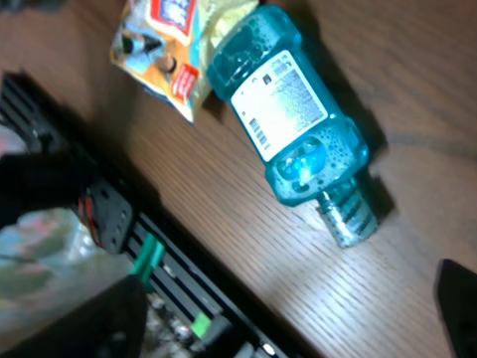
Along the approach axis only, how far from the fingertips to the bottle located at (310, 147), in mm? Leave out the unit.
125
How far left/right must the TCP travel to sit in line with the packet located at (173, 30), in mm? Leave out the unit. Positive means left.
93
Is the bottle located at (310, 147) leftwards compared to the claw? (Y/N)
N
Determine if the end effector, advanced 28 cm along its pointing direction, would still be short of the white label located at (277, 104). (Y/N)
N
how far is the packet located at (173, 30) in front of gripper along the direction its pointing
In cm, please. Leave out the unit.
22.6
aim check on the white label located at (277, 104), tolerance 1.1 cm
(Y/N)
N
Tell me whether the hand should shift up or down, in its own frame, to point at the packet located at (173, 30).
up
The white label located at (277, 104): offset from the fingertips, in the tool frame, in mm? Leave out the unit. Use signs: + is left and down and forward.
4, -25, 147
